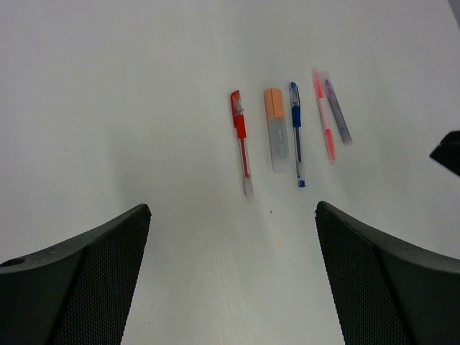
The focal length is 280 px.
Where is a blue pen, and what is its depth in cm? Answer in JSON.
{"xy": [292, 88], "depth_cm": 40.1}
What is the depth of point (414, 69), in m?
0.52
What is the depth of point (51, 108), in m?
0.29
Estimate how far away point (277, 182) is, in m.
0.36
